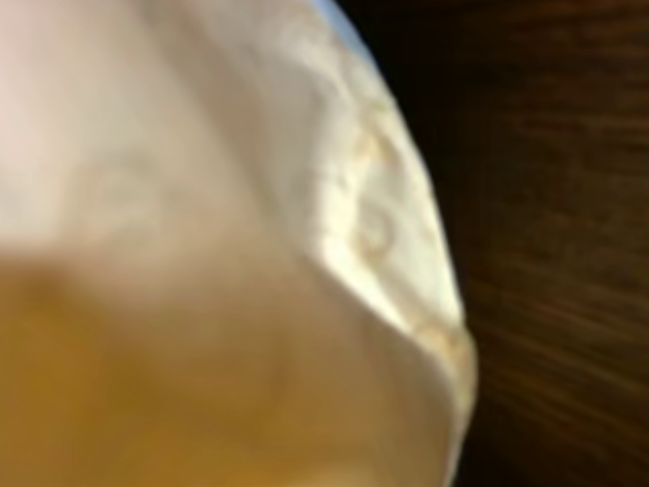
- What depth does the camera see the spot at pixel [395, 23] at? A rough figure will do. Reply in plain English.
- 65 millimeters, roughly.
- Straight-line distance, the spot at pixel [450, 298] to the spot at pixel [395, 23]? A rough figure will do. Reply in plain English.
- I'd say 30 millimeters.
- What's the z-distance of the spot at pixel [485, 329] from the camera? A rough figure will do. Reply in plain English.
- Roughly 71 millimeters from the viewpoint.
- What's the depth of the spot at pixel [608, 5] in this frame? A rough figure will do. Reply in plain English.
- Maybe 44 millimeters.
